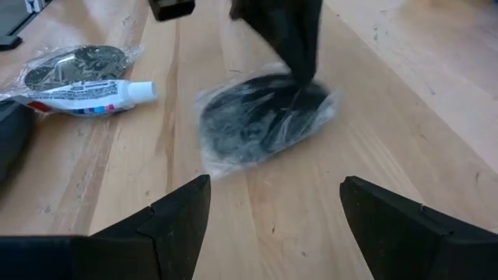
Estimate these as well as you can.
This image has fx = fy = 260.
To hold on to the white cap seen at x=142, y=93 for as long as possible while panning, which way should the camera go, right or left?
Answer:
Left.
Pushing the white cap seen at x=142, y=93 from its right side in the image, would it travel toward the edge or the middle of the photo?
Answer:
The edge.
